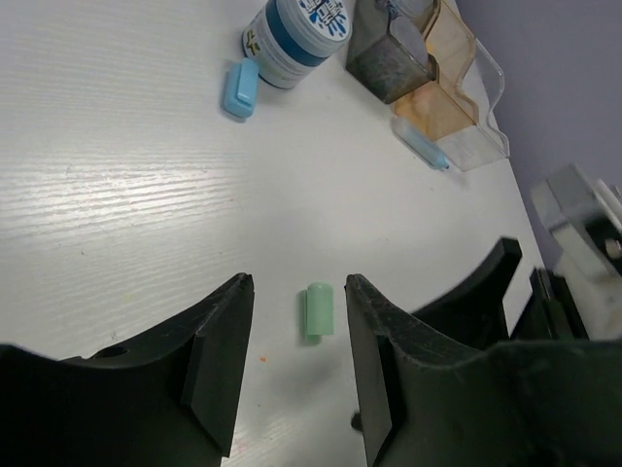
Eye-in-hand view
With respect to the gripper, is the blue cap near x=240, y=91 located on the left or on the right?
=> Left.
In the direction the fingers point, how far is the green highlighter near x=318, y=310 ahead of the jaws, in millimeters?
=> 59 mm.
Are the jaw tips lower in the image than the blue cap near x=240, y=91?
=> Yes.
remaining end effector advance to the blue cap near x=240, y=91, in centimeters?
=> 18.4 cm.
